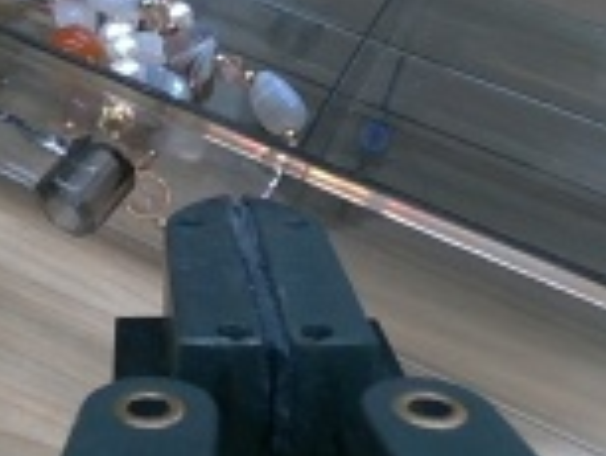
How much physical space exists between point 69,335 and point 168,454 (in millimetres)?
130

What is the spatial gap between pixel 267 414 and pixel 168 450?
0.016 metres

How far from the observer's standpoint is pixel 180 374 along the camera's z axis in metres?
0.078

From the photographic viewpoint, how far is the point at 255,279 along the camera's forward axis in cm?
8.9

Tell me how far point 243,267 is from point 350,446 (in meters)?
0.024

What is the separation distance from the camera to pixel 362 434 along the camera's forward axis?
7.1 cm

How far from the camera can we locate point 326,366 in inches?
3.06

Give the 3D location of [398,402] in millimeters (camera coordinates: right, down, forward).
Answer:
(7, 14, 73)

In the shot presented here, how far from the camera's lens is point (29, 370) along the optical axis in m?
0.179

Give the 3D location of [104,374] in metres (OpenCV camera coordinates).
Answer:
(-0.043, 0.032, 0.183)

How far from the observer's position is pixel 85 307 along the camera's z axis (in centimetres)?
19.4

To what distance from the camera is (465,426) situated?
0.233 ft

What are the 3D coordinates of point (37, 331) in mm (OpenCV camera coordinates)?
(-59, 23, 186)

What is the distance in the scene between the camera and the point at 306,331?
3.15 inches

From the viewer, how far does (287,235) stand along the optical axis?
3.77 inches
